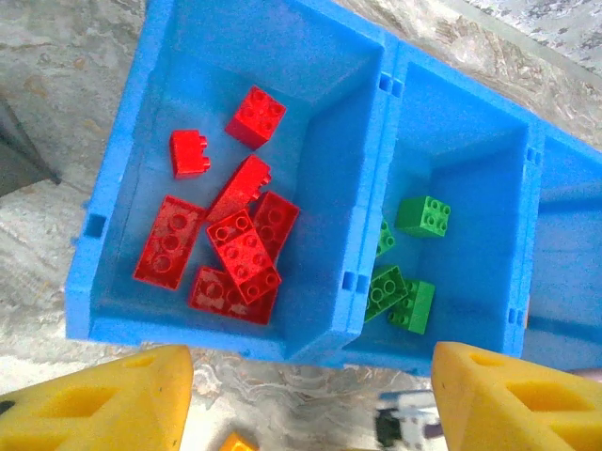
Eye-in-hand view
Measured from the camera, the point at [222, 78] is 31cm away.
The point at [188, 227] appears at a camera distance of 28cm.
Between the point at [491, 48] and the point at [334, 282], the one more in the foreground is the point at [334, 282].
A string stretched from the point at [245, 27] to the point at [491, 48] would measure 36cm.
From the viewpoint of this photo, the point at [245, 27] is 25cm away.
The point at [254, 37] is at a depth of 26cm.
Between the point at [254, 37] and the point at [334, 282], the distance is 18cm.
